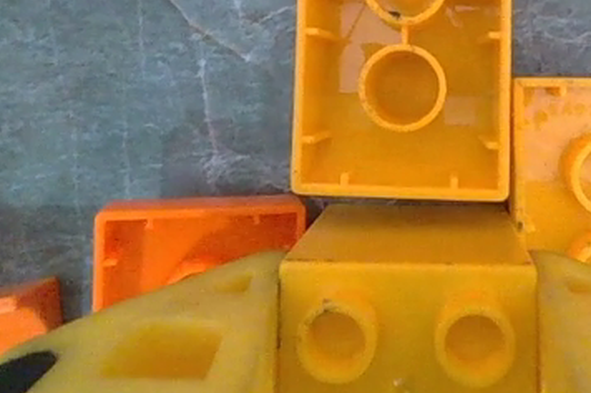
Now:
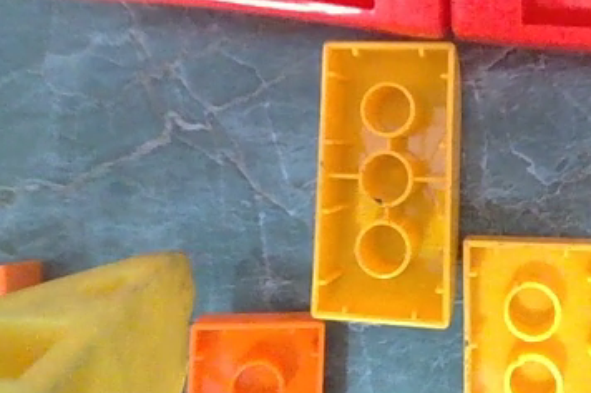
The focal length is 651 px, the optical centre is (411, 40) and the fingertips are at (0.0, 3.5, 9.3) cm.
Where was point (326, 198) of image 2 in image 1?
[311, 12]
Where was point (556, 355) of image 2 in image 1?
out of view
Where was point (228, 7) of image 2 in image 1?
out of view
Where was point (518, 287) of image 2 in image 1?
out of view
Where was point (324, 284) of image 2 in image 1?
[311, 142]
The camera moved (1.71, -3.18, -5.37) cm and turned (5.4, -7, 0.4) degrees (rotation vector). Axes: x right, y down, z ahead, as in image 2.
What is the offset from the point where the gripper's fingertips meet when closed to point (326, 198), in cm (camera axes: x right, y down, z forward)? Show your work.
Same point in image 1: (311, 12)
Lens distortion: small
Corrected for the turn = (311, 12) rotated by (-5.4, 7, -0.4) degrees = (391, 74)
Disparity in y = 74 - 198 = -124 px
Pixels from centre = 74 - 40 = 34 px
Depth = (focal length × move down - pixels from centre × move ahead) / disparity = (651 × (-3.18) - 34 × (-5.37)) / (-124) = (-2070.18 - (-182.58)) / (-124) = -1887.6 / (-124) = 15.2 cm
Right of the camera = (x - centre x) × depth / focal length = (326 - 411) × 15.2 / 651 = -2.0 cm
Down from the camera = (y - centre y) × depth / focal length = (198 - 40) × 15.2 / 651 = 3.7 cm
From the fingertips = (right, down, depth) - fingertips = (-2.0, 3.7, 15.2) - (0.0, 3.5, 9.3) = (-2.0, 0.2, 5.9) cm
Between the fingers? no
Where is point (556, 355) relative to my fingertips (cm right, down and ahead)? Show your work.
Same point in image 1: out of view, so can't triangulate
Depth by eye ≈ 14.9 cm
Right of the camera = (x - centre x) × depth / focal length = (556 - 411) × 14.9 / 651 = 3.3 cm
Down from the camera = (y - centre y) × depth / focal length = (355 - 40) × 14.9 / 651 = 7.2 cm
From the fingertips = (right, down, depth) - fingertips = (3.3, 7.2, 14.9) - (0.0, 3.5, 9.3) = (3.3, 3.7, 5.6) cm
Between the fingers? no
